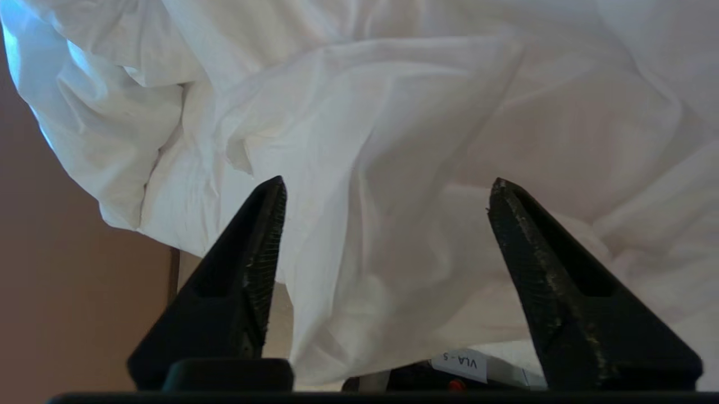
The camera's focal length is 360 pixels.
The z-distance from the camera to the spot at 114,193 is 664 millimetres.
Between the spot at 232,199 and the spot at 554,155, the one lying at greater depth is the spot at 232,199.
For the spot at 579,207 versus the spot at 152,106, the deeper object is the spot at 152,106.
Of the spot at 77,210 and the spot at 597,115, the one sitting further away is the spot at 77,210.
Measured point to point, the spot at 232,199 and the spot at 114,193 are 318 millimetres apart.
